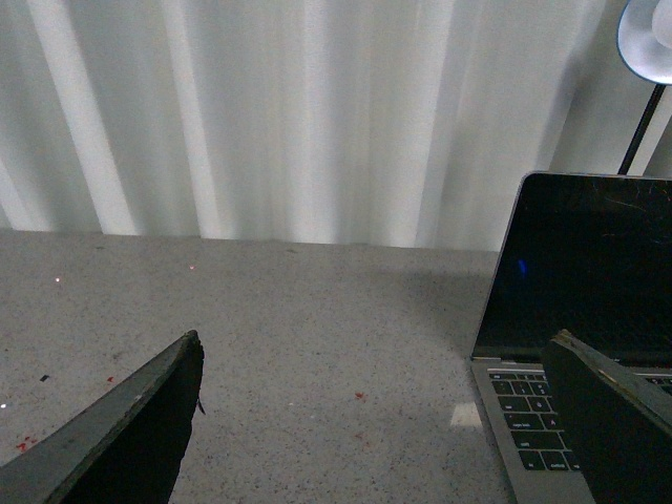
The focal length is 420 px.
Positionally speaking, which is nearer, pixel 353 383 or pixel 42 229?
pixel 353 383

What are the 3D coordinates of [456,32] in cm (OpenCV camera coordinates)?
(14.0, -26.3, 48.2)

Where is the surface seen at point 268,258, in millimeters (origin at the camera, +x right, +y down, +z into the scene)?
(-96, 0, 604)

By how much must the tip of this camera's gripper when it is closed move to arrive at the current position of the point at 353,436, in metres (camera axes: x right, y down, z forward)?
(0.007, 0.132, 0.259)

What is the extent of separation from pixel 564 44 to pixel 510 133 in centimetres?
11.8

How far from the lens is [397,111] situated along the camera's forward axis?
546mm

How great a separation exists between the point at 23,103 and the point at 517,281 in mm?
661

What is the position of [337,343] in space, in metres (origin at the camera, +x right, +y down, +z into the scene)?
(0.002, 0.093, 0.460)

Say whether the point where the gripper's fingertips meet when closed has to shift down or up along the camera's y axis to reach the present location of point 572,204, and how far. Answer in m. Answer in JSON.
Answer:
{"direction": "up", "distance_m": 0.067}

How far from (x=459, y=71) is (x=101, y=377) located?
1.729ft

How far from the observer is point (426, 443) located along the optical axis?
35.8cm

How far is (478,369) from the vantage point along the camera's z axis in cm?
43.2

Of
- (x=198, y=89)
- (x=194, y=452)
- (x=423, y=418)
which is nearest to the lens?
(x=194, y=452)

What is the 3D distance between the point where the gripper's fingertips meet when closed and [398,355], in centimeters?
36.4

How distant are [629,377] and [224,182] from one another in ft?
1.880

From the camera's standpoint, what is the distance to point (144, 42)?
0.521 m

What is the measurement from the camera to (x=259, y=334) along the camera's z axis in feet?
1.530

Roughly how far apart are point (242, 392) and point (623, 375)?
360 mm

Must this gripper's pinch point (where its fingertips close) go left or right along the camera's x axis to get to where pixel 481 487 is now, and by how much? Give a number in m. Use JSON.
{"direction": "right", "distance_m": 0.106}

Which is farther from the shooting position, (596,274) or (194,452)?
(596,274)

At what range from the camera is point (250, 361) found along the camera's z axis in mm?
430

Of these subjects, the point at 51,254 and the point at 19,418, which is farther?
the point at 51,254

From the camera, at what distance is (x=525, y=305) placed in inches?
15.82

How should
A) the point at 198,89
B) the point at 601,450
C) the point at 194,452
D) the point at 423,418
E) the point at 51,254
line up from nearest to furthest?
the point at 601,450, the point at 194,452, the point at 423,418, the point at 198,89, the point at 51,254

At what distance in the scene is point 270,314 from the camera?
496 millimetres

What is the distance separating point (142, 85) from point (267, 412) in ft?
1.482

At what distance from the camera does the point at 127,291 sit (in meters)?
0.521
